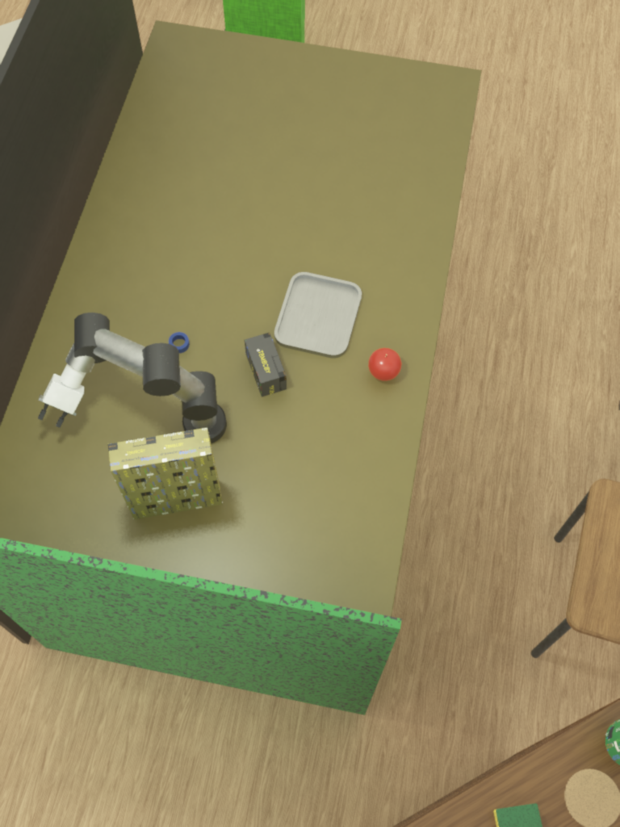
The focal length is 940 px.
**Which one is less deep in the scene, pixel x=256, y=340 or the box near x=166, y=473?
[a] the box near x=166, y=473 [b] pixel x=256, y=340**
a

**Which one is less deep in the scene, pixel x=372, y=106 or pixel x=216, y=422?
[a] pixel x=372, y=106 [b] pixel x=216, y=422**
b

**Which one is less deep in the scene, the tray near x=318, y=315 or pixel x=56, y=735?
[a] pixel x=56, y=735 [b] the tray near x=318, y=315**
b

**For this image, determine the depth of pixel x=253, y=349.
[a] 1.26 meters [b] 3.76 meters [c] 6.49 meters [d] 2.17 meters**
d

**What is the distance between the camera and pixel x=275, y=390?
[a] 1.34 meters [b] 2.19 meters [c] 0.82 meters [d] 0.50 meters**
b

